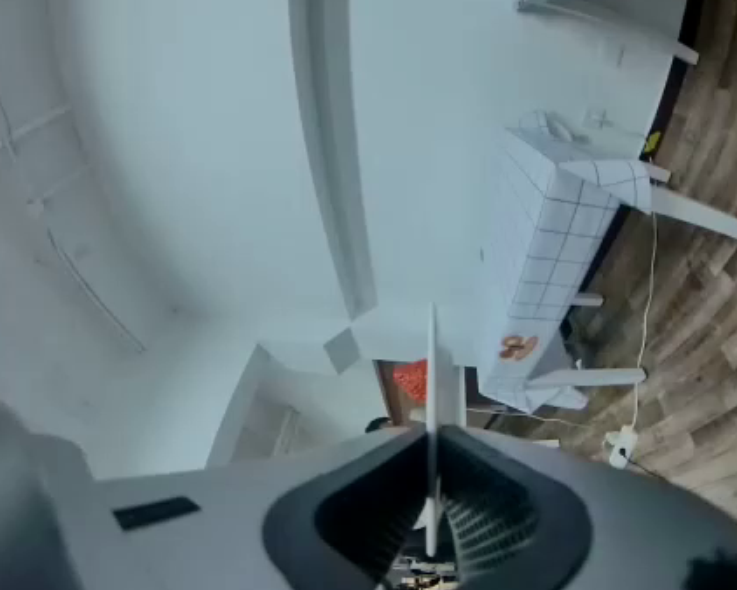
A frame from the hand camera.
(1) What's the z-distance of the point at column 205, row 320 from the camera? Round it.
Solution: 83 in.
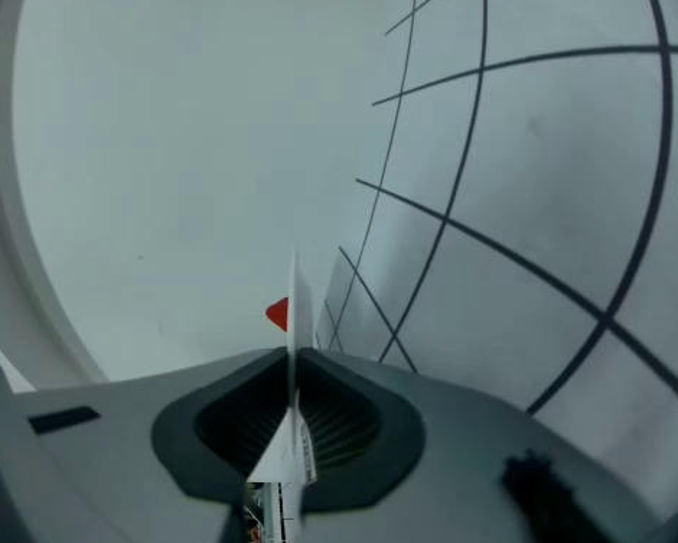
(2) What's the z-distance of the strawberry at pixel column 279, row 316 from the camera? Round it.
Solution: 7 in.
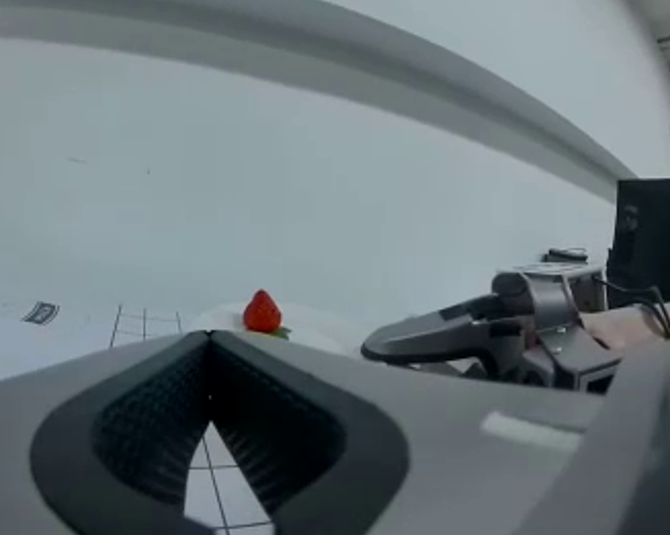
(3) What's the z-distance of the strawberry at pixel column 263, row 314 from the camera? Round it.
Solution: 11 in.
